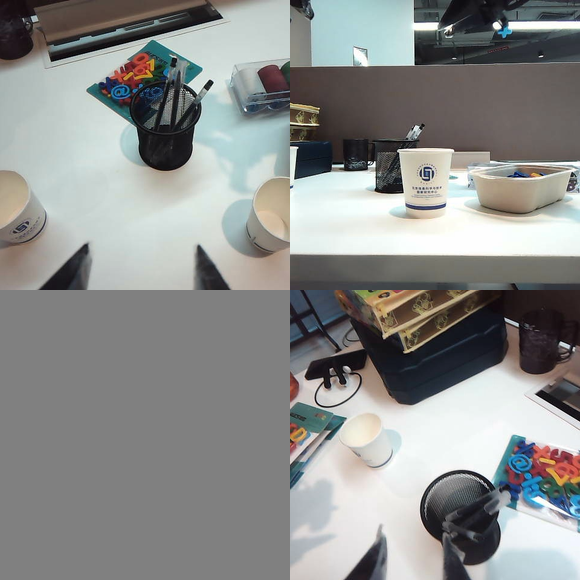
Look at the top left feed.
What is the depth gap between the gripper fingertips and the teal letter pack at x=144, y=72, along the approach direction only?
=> 43.6 centimeters.
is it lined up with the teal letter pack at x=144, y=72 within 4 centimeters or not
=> No.
